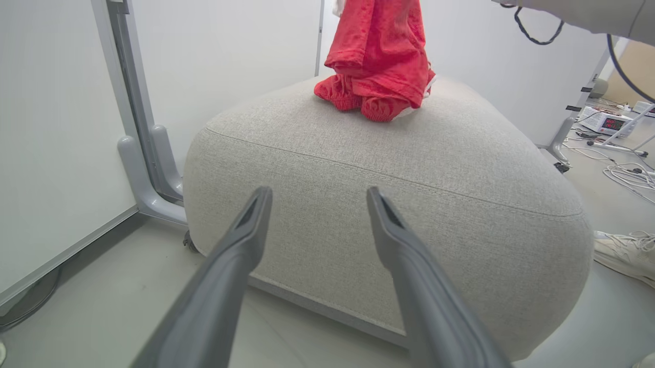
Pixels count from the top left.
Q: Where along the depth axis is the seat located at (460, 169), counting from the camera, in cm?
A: about 28.4 centimeters
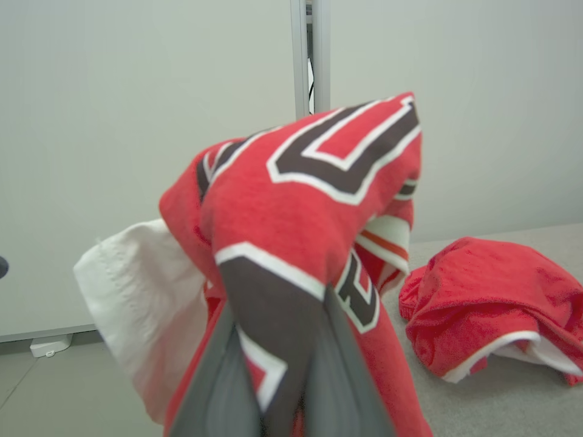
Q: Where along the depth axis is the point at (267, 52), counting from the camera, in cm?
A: about 59.7 centimeters
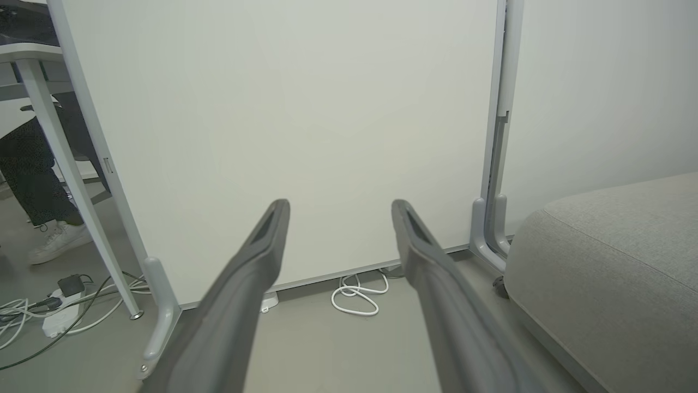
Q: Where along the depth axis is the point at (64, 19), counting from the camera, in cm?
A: about 47.8 centimeters
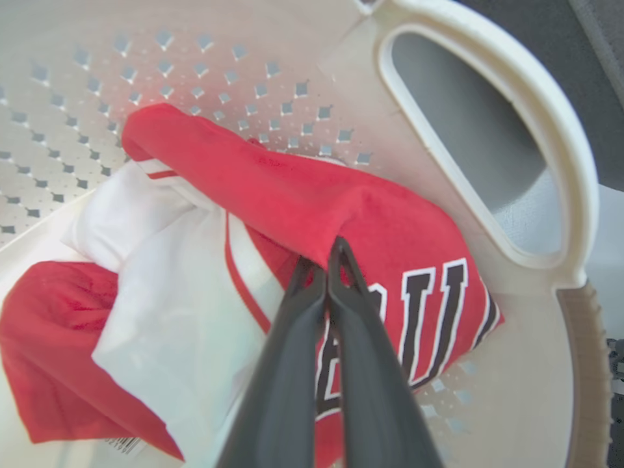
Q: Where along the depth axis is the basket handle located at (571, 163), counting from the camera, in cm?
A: about 7.6 centimeters
